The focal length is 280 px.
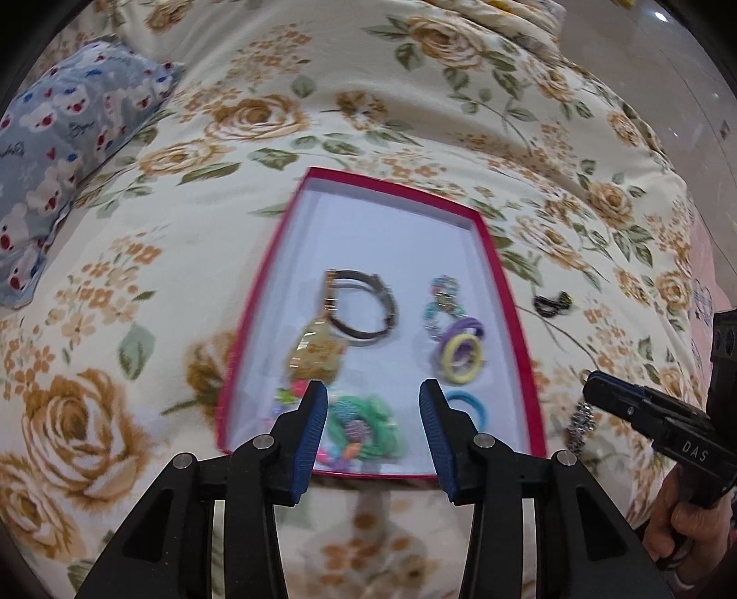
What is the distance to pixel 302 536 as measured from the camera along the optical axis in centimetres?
11.9

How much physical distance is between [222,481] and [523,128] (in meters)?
0.707

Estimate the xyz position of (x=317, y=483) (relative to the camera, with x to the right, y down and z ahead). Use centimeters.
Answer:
(-3.2, 9.6, 14.1)

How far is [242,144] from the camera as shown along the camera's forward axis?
0.360m

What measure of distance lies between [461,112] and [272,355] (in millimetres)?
555

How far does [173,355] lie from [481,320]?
0.265 meters

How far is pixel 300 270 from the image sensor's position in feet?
0.754

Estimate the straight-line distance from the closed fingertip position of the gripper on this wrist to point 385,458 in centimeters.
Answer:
6.3

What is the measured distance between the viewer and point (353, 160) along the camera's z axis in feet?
1.282

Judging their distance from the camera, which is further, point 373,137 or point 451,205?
point 373,137

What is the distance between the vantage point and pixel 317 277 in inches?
9.06

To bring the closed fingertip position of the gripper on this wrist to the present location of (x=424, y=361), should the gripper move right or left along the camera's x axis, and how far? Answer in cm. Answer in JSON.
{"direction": "right", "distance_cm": 3.9}

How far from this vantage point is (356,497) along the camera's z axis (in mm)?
138

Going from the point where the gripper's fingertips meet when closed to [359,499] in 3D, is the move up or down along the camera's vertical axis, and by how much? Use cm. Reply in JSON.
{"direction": "down", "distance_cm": 7.0}

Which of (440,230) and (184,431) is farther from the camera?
(440,230)

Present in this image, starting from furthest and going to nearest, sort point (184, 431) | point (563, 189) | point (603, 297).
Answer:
point (563, 189) → point (603, 297) → point (184, 431)

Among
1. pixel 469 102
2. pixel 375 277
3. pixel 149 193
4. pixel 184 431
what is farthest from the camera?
pixel 469 102

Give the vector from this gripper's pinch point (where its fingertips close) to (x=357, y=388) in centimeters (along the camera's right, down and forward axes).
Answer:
(-1.0, 1.4, 5.5)

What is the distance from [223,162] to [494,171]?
49.2 centimetres

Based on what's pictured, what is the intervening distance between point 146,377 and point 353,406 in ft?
0.535

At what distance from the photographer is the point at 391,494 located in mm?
142

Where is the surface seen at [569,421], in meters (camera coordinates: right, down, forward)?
(0.180, 0.097, 0.202)

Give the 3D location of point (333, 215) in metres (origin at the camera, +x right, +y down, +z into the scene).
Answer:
(-0.041, -0.103, 0.280)

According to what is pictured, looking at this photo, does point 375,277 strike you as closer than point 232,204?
Yes

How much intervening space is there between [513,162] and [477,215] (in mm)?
332

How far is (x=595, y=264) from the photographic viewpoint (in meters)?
0.409

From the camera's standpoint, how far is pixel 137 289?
7.76 inches
